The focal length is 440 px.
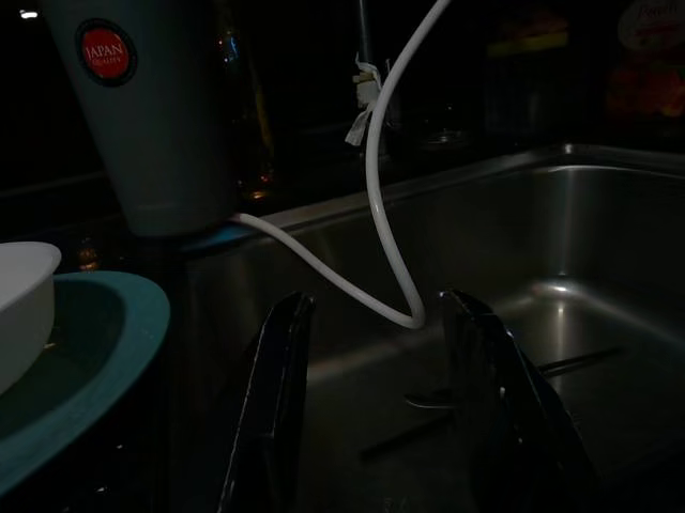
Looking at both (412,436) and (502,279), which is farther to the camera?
(502,279)

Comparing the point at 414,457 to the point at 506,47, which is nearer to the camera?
the point at 414,457

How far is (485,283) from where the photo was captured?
1.888ft

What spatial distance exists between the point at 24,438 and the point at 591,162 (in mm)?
603

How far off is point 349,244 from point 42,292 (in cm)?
32.3

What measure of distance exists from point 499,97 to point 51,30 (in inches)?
20.09

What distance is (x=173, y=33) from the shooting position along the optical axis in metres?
0.35

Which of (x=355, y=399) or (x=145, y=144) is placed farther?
(x=355, y=399)

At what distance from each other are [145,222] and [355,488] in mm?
308

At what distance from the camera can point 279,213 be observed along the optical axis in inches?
18.72

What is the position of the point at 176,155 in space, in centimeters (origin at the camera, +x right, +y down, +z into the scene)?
(-14.7, -8.6, 38.0)

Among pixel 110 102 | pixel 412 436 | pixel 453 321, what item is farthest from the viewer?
pixel 412 436

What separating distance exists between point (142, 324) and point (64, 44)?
258 millimetres

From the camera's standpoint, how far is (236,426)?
6.6 centimetres

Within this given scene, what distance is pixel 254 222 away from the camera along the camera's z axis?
44.8 cm

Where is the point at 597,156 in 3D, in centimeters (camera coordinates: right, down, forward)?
(32.1, -12.3, 55.3)

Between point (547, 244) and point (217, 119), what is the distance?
0.44 m

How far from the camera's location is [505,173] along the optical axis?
0.54 metres

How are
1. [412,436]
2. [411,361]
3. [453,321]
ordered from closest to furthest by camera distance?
[453,321]
[412,436]
[411,361]

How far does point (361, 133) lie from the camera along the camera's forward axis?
1.684 feet

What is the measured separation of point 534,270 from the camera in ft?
1.94

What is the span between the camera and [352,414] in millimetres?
466

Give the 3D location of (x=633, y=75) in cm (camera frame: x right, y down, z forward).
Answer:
(36.2, -22.4, 54.8)
